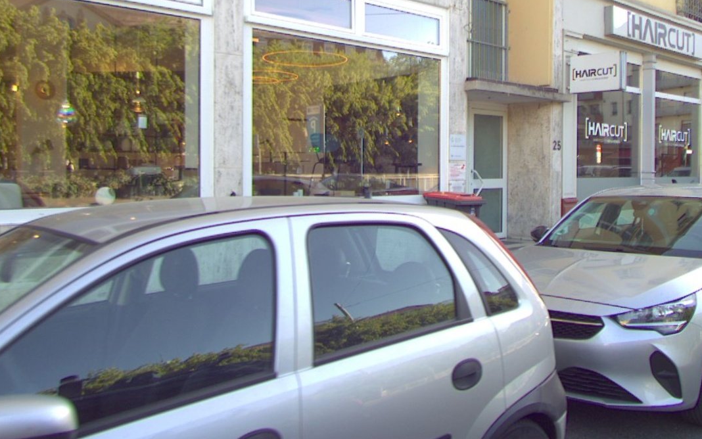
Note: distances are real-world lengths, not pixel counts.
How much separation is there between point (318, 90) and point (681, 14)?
25.8 feet

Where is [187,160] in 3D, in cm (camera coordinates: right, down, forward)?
(-175, -62, 702)

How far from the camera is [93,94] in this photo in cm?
1616

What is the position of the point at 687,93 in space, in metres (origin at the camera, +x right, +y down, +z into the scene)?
(7.45, -2.68, 14.16)

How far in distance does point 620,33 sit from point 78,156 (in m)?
9.98

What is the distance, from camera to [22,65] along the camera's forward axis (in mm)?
10413

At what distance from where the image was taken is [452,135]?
29.5 ft

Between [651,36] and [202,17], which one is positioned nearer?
[202,17]

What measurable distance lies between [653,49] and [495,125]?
13.5 ft

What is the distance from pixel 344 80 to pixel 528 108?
3.17 metres

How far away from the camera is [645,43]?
492 inches

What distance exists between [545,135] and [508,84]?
5.54 feet

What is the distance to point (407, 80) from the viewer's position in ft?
31.7

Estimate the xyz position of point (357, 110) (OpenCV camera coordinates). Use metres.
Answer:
(0.10, -1.71, 10.57)

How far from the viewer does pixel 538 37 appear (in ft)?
34.9

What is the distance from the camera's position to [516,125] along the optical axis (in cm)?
1113

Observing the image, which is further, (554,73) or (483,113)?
(483,113)

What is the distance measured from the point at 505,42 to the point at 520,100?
1.01m

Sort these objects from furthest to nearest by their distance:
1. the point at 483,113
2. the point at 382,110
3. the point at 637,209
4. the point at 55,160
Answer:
1. the point at 483,113
2. the point at 55,160
3. the point at 382,110
4. the point at 637,209

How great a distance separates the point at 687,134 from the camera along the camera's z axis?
1425 centimetres

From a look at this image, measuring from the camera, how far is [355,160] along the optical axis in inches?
419

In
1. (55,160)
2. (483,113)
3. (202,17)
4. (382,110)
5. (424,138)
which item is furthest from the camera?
(483,113)

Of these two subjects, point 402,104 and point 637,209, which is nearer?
point 637,209
